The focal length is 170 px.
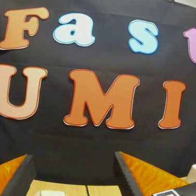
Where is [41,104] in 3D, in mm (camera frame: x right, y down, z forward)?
(-290, 42, 826)

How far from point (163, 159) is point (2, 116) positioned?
0.98 m

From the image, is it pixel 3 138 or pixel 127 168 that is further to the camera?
pixel 3 138

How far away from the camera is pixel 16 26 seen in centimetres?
84.5

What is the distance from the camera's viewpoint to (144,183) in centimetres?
9.7

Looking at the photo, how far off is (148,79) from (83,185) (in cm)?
73.9

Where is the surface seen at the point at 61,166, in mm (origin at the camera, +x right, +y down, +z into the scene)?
(-186, 433, 838)

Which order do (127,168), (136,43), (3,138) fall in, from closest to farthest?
(127,168)
(3,138)
(136,43)

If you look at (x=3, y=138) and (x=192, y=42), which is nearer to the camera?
(x=3, y=138)

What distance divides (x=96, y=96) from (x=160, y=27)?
2.214 ft

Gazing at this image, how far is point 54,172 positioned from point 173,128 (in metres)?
0.74

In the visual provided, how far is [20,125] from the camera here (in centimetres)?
81.1

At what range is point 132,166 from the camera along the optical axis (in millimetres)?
125

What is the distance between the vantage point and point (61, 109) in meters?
0.84

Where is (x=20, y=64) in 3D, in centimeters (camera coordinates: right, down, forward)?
(-42.5, -20.3, 83.0)

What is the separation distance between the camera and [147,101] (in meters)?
0.91

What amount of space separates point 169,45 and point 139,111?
1.658 ft

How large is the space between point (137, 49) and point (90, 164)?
77.7 cm

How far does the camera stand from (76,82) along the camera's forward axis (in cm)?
84.8

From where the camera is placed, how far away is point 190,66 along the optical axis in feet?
3.16

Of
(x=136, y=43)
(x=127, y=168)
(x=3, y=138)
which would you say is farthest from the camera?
(x=136, y=43)

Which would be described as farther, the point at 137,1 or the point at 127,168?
the point at 137,1

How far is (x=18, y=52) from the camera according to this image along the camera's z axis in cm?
83.3
